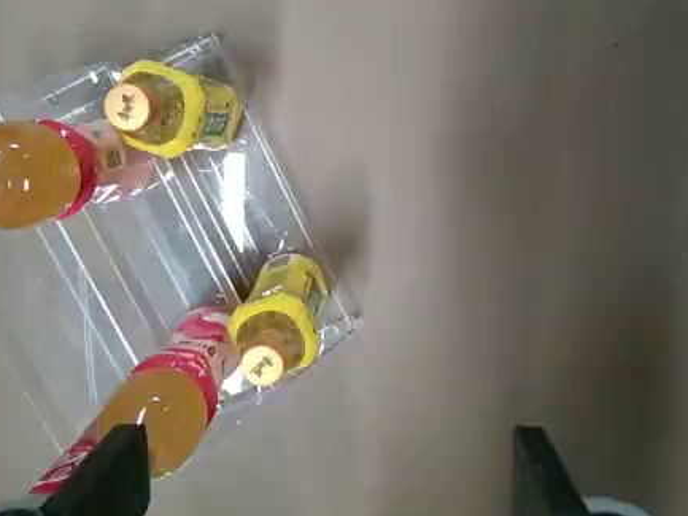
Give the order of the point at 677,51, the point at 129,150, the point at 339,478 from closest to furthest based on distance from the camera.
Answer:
the point at 129,150, the point at 677,51, the point at 339,478

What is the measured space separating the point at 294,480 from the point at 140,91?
18.13 inches

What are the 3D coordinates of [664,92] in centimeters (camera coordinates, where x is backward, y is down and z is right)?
(-57.7, -16.0, 31.1)

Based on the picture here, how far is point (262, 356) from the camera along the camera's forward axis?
41.5 centimetres

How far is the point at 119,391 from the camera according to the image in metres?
0.42

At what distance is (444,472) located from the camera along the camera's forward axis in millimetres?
670

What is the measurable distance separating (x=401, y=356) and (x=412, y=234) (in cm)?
12.9

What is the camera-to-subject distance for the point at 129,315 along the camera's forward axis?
0.64 metres

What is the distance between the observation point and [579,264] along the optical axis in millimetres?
616

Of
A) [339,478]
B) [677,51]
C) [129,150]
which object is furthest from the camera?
[339,478]

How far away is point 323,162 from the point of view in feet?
1.98

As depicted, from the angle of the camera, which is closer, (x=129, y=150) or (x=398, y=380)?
(x=129, y=150)

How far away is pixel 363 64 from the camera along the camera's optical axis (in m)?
0.58

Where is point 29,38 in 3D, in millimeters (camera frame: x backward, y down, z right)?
(-588, -209, -300)

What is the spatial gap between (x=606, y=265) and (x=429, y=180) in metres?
0.20

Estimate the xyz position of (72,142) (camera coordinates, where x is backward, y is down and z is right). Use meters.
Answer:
(-0.392, -0.074, -0.172)

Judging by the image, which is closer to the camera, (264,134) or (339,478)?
(264,134)

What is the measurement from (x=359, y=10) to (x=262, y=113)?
0.13 metres

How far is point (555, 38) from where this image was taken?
571 millimetres

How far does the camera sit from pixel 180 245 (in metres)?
0.63

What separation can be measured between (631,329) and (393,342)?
247 millimetres

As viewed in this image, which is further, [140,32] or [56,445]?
[56,445]

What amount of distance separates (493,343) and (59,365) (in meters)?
0.45
